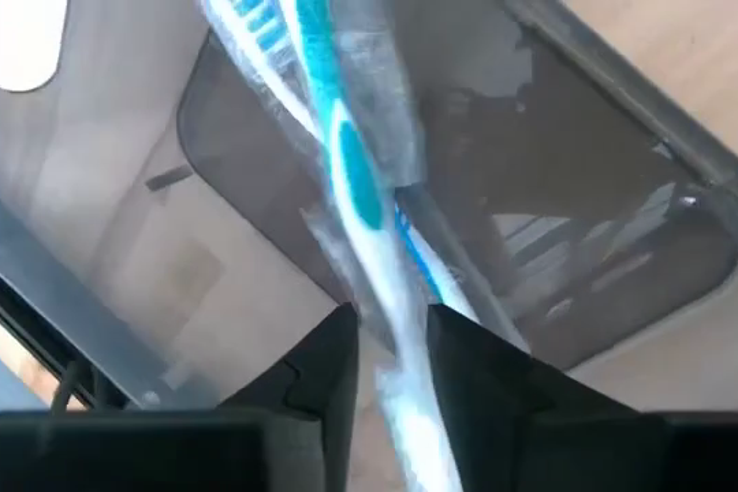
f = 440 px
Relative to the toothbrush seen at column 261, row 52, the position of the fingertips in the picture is lower.
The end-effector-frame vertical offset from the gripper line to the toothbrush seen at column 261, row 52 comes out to 66 mm up.
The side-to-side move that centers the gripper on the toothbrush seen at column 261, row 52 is 38 mm left.
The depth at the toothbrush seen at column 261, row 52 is 129 mm.
